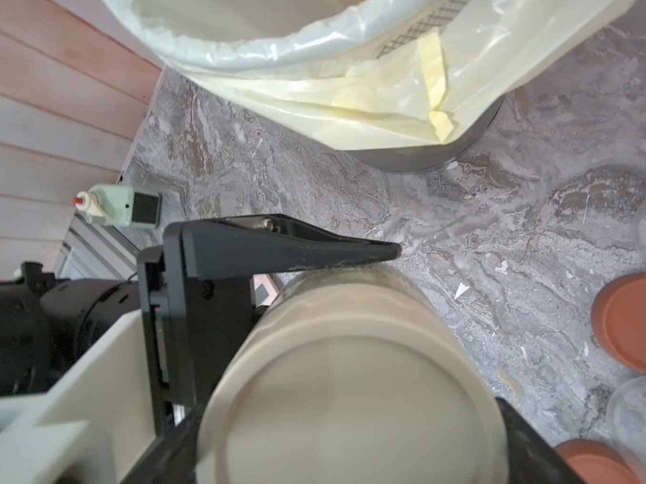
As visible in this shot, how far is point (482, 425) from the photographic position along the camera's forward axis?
0.069 metres

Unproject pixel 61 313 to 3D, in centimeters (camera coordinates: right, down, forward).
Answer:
(-12.2, 3.2, 16.5)

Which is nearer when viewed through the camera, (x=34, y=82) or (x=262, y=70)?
(x=262, y=70)

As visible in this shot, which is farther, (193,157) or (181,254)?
(193,157)

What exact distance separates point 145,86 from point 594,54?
66.6cm

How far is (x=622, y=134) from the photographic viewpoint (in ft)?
0.922

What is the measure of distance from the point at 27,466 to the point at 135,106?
25.69 inches

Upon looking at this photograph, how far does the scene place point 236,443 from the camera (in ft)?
0.260

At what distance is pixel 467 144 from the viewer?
33.2 centimetres

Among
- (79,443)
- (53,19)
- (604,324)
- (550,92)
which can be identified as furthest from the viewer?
(53,19)

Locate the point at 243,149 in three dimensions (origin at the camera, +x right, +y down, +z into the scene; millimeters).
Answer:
(-114, -128, 482)

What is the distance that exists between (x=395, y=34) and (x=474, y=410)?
116 millimetres

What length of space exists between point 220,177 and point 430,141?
0.422 metres

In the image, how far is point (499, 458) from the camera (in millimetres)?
65

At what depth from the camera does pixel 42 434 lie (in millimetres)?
83

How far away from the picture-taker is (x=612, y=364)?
11.08 inches

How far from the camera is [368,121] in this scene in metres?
0.141

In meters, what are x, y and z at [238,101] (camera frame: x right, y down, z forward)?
(-0.041, -0.066, 0.163)

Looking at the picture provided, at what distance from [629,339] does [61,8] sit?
2.548 ft

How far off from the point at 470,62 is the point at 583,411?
0.346 meters

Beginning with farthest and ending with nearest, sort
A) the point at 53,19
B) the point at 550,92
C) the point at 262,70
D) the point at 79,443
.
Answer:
the point at 53,19
the point at 550,92
the point at 262,70
the point at 79,443

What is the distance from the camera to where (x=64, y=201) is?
609mm

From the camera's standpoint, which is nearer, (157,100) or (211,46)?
(211,46)
